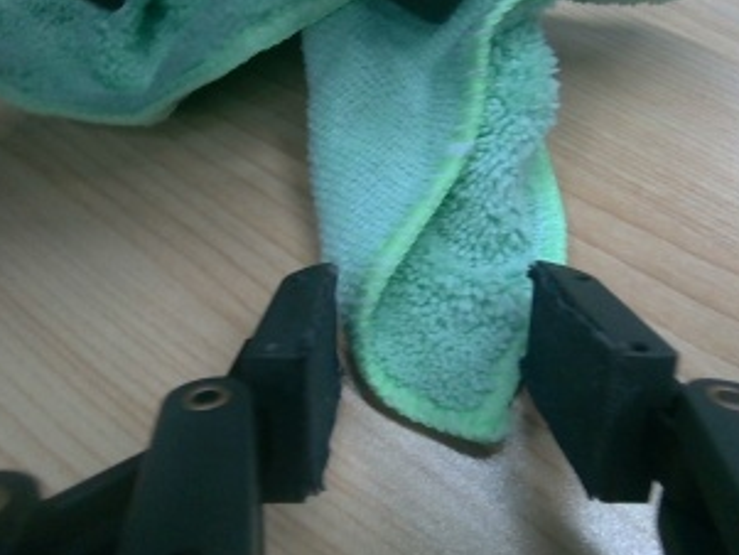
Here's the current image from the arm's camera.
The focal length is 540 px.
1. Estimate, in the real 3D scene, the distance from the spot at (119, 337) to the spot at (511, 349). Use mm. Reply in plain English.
Just about 84 mm.
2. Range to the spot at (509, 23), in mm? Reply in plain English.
Looks like 107 mm.
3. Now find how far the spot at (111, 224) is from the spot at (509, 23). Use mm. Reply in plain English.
It's about 105 mm.
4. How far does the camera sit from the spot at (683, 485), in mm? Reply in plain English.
Estimated at 62 mm.
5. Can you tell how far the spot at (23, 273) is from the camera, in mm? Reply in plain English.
Around 130 mm.
